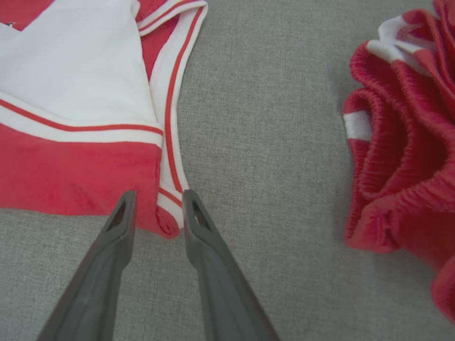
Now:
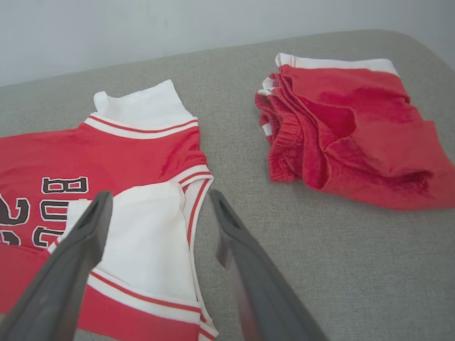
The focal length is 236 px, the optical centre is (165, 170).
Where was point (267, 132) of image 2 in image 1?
[353, 129]
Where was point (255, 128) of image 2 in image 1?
[329, 115]
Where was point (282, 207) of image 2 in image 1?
[347, 293]
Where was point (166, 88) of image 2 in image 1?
out of view
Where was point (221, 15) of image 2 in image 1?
out of view
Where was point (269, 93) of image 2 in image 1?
[399, 56]
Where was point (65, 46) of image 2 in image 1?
out of view
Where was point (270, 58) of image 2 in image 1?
out of view
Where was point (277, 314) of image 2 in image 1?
on the gripper
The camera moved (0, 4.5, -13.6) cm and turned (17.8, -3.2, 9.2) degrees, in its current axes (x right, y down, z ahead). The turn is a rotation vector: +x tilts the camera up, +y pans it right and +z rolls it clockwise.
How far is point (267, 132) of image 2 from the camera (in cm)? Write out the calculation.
In image 1: (353, 129)
Lens distortion: small
Corrected for the turn = (353, 129) rotated by (-17.8, 3.2, -9.2) degrees = (367, 171)
Shift in x = 367 - 267 = 100 px
Pixels from centre = 367 - 165 = 202 px
Depth = (focal length × move right - pixels from centre × move ahead) / shift = (236 × 0 - 202 × (-13.6)) / 100 = (0 - (-2747.2)) / 100 = 2747.2 / 100 = 27.5 cm
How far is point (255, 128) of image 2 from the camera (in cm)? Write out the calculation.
In image 1: (329, 115)
Lens distortion: small
Corrected for the turn = (329, 115) rotated by (-17.8, 3.2, -9.2) degrees = (337, 162)
Shift in x = 337 - 255 = 82 px
Pixels from centre = 337 - 165 = 172 px
Depth = (focal length × move right - pixels from centre × move ahead) / shift = (236 × 0 - 172 × (-13.6)) / 82 = (0 - (-2339.2)) / 82 = 2339.2 / 82 = 28.5 cm
